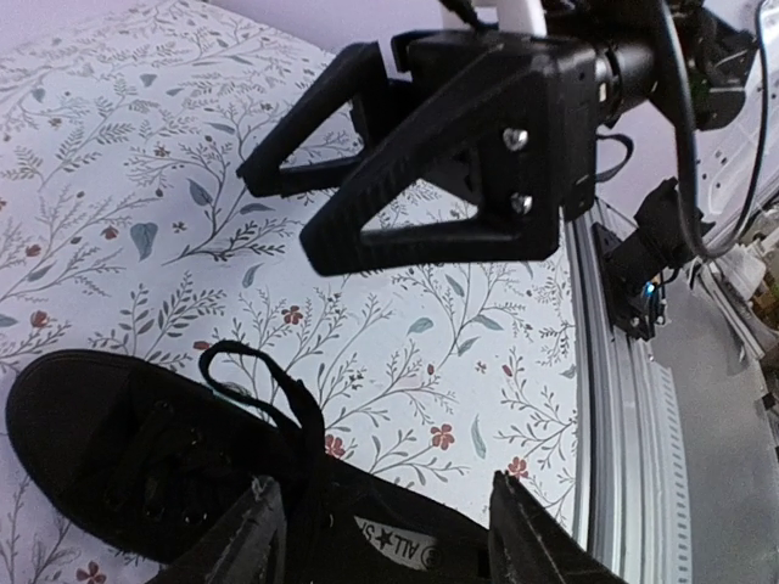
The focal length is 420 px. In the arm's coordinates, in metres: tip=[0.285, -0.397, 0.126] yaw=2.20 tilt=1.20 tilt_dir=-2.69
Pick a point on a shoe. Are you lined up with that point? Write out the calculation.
Shoe: at (141, 453)
Where the gripper would land if lowered straight down: (316, 526)
Gap right in the image ≈ -0.072 m
Gap up in the image ≈ 0.017 m
Image right, in the arm's axes = (cos(yaw), sin(yaw)) = (cos(2.20), sin(2.20)) = (-0.589, 0.808)
Image up, in the arm's axes = (-sin(yaw), cos(yaw)) = (-0.808, -0.589)
Move = gap right × image right + gap up × image up = -0.072 × (-0.589, 0.808) + 0.017 × (-0.808, -0.589) = (0.029, -0.068) m
Target = tip + move = (0.285, -0.397) + (0.029, -0.068) = (0.314, -0.465) m
Length of the move = √(0.029² + (-0.068)²) = 0.074 m
Lined up (within 0.02 m)? 0.074 ≥ 0.02, so no
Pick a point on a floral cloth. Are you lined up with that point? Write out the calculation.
Floral cloth: at (139, 250)
Where the gripper would land if lowered straight down: (316, 526)
Gap right in the image ≈ -0.123 m
Gap up in the image ≈ 0.152 m
Image right, in the arm's axes = (cos(yaw), sin(yaw)) = (cos(2.20), sin(2.20)) = (-0.589, 0.808)
Image up, in the arm's axes = (-sin(yaw), cos(yaw)) = (-0.808, -0.589)
Move = gap right × image right + gap up × image up = -0.123 × (-0.589, 0.808) + 0.152 × (-0.808, -0.589) = (-0.050, -0.189) m
Target = tip + move = (0.285, -0.397) + (-0.050, -0.189) = (0.235, -0.586) m
Length of the move = √((-0.050)² + (-0.189)²) = 0.196 m
Lined up (within 0.02 m)? 0.196 ≥ 0.02, so no
